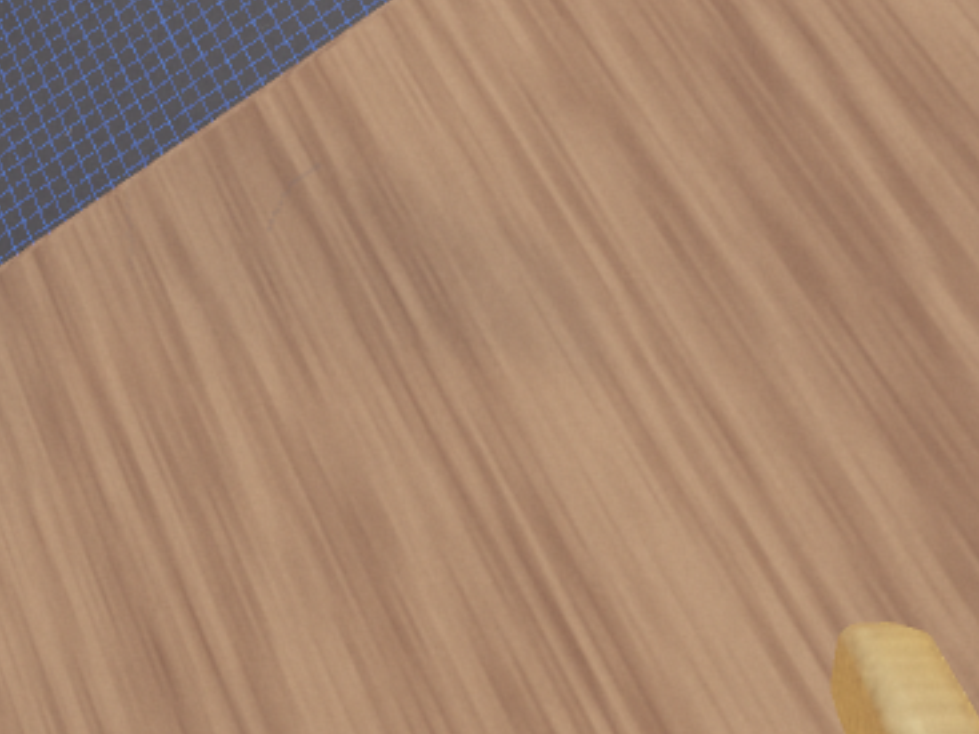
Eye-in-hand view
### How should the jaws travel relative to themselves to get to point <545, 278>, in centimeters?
right 1.8 / up 0.3 / forward 4.9

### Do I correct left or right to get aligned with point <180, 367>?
left

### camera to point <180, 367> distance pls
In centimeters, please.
15.3

